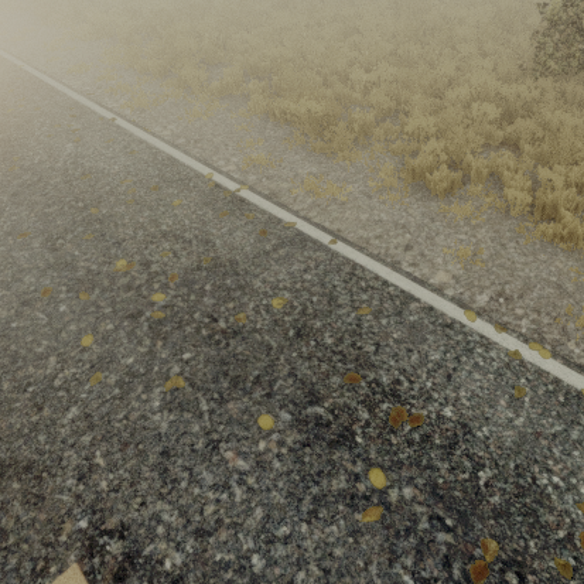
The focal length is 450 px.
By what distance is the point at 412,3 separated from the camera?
1144 centimetres

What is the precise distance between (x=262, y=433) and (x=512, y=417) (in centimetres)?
206

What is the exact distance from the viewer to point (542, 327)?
4.39 metres

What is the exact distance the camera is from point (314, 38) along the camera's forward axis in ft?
36.9

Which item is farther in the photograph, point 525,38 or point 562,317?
point 525,38

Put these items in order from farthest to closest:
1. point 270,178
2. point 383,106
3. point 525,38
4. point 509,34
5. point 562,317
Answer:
1. point 509,34
2. point 525,38
3. point 383,106
4. point 270,178
5. point 562,317

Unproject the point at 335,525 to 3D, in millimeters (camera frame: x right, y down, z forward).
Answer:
(336, 1604, 3365)

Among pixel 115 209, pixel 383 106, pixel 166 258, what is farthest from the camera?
pixel 383 106

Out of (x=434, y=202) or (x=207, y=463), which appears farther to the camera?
(x=434, y=202)

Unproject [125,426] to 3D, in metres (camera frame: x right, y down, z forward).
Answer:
(-1.35, 1.08, 4.18)

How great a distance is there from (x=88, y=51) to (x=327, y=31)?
21.5 ft

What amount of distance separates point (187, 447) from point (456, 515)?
212 cm

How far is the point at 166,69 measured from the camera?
10.6m

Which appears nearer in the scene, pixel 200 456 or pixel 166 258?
pixel 200 456

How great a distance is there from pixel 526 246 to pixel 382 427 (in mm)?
3044

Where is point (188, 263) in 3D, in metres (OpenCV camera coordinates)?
(-1.17, -0.36, 5.54)

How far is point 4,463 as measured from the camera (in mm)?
4134

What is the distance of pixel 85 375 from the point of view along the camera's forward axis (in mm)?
4612

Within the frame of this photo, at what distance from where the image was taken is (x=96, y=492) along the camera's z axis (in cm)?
384

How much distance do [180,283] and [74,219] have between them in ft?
7.17

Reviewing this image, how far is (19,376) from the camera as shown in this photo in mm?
4718

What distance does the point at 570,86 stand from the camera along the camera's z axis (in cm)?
710

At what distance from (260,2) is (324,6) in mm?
2383
